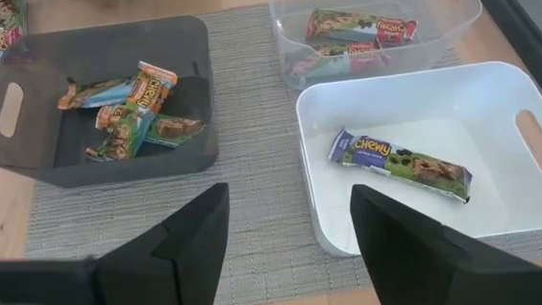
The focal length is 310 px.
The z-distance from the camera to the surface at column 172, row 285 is 6.0 cm.
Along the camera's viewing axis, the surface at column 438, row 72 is 27.2 cm out.
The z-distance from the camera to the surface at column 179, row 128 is 31.6 cm.
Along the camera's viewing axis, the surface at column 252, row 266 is 27.6 cm out.
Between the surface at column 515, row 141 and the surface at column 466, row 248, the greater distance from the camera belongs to the surface at column 515, row 141.
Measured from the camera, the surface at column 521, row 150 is 28.0 cm away.
